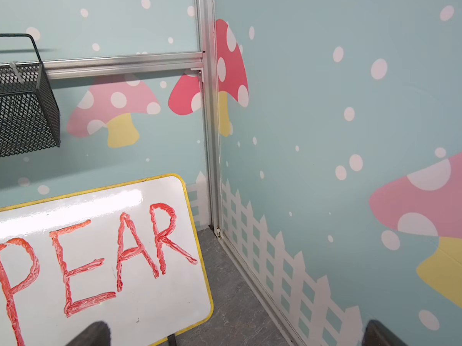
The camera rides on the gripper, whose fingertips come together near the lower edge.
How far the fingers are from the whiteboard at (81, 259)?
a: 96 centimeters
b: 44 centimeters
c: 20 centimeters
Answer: b
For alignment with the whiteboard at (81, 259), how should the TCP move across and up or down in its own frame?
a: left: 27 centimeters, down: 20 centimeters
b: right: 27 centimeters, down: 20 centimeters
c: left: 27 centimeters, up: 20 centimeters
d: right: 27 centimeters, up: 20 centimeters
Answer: a
